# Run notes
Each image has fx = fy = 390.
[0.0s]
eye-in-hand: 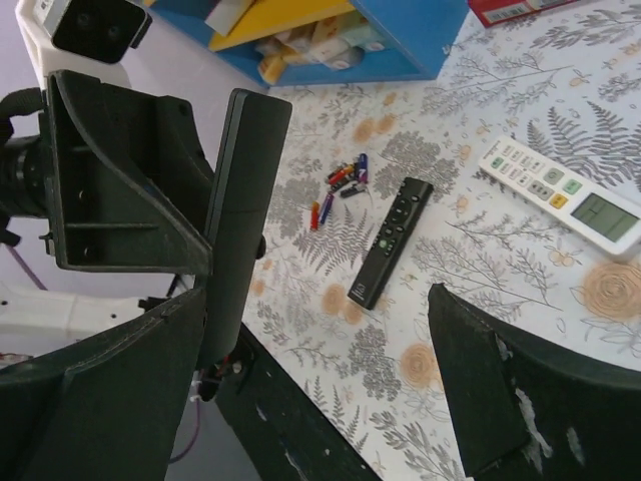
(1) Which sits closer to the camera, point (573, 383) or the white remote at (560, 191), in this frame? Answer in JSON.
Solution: {"result": "point (573, 383)"}
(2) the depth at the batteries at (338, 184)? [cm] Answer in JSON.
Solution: {"result_cm": 54.3}
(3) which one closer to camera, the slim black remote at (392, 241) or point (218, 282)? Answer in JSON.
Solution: {"result": "point (218, 282)"}
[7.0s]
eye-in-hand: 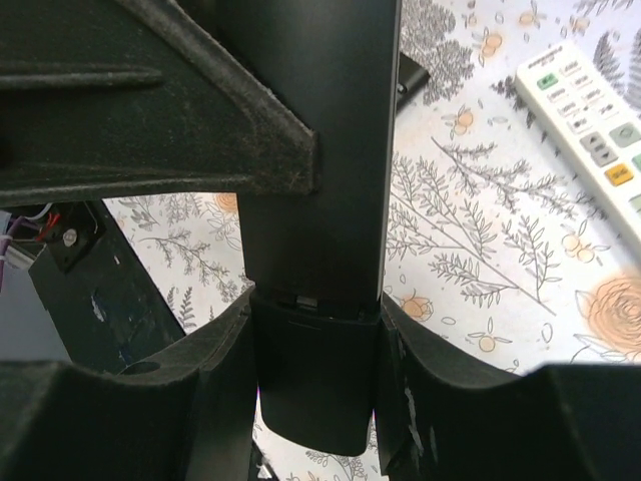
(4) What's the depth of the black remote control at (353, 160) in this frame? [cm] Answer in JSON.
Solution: {"result_cm": 8.6}
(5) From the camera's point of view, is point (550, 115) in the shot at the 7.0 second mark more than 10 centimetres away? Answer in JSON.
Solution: {"result": true}
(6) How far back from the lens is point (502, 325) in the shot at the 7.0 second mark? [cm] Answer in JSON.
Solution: {"result_cm": 23.5}
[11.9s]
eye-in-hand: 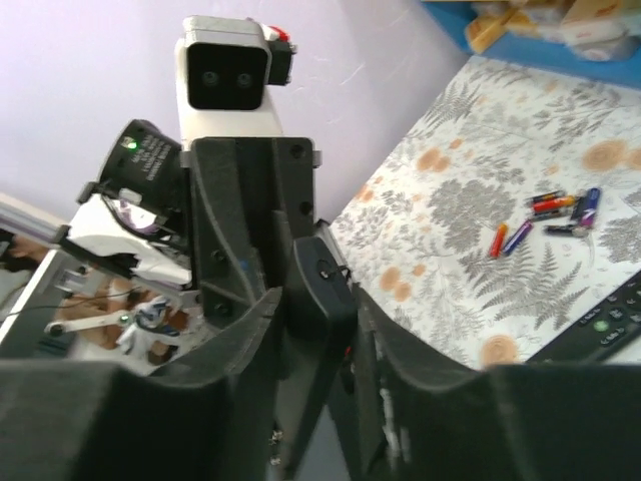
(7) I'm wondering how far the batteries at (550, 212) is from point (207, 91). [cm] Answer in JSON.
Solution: {"result_cm": 37.9}
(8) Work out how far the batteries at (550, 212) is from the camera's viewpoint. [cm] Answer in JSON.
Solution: {"result_cm": 42.3}
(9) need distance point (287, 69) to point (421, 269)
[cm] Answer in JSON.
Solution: {"result_cm": 39.2}
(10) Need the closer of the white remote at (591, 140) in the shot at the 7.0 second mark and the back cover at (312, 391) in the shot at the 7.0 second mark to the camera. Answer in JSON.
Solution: {"result": "back cover"}
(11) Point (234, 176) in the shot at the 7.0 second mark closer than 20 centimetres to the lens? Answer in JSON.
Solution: {"result": true}
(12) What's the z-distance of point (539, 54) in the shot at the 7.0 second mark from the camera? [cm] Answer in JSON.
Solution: {"result_cm": 25.7}
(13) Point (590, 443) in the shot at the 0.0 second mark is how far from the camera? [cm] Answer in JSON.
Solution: {"result_cm": 6.0}
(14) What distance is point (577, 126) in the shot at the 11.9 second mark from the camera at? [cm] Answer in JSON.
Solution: {"result_cm": 45.7}
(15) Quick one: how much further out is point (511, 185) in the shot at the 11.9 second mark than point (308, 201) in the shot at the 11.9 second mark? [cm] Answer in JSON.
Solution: {"result_cm": 28.5}
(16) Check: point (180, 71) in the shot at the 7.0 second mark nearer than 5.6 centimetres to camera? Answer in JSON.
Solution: {"result": false}
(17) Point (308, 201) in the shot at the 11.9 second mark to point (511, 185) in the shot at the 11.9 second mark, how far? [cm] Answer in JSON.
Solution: {"result_cm": 38.0}
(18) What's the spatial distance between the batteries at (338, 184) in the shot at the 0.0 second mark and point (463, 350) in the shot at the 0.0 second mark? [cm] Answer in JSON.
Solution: {"result_cm": 44.6}
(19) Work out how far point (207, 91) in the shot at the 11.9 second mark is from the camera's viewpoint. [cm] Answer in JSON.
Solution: {"result_cm": 20.9}
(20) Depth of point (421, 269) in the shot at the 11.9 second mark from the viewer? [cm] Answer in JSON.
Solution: {"result_cm": 55.0}
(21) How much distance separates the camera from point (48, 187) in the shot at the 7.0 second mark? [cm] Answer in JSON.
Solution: {"result_cm": 8.4}
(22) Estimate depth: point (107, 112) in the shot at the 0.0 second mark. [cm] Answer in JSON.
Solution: {"result_cm": 20.2}
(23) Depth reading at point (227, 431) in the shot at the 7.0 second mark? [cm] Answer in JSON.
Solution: {"result_cm": 9.2}
